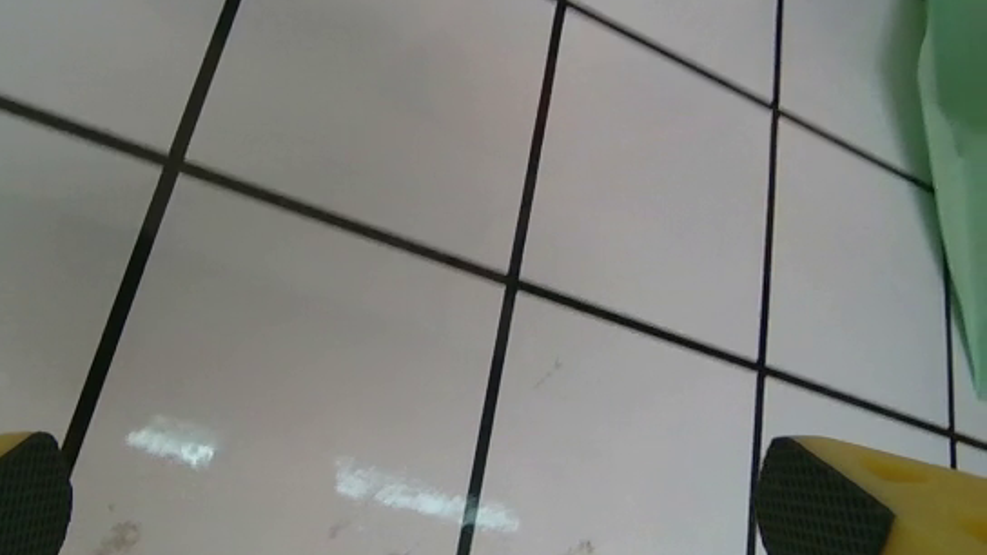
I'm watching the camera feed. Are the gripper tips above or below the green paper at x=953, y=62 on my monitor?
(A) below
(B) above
(A) below
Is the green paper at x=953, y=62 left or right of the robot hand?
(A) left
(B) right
(B) right
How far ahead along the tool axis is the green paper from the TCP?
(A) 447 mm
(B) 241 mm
(B) 241 mm
